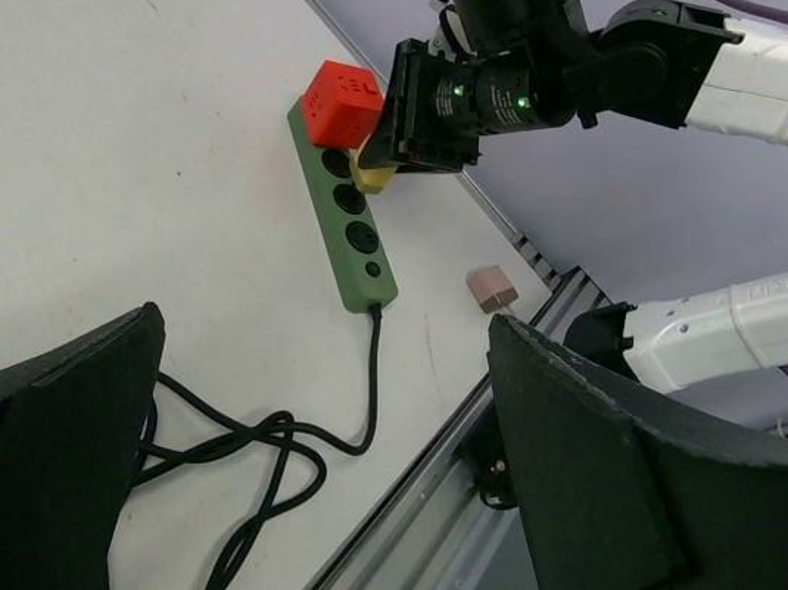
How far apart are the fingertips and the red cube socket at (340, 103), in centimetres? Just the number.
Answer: 42.5
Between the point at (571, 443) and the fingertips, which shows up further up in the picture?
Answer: the fingertips
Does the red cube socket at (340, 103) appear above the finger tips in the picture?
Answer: yes
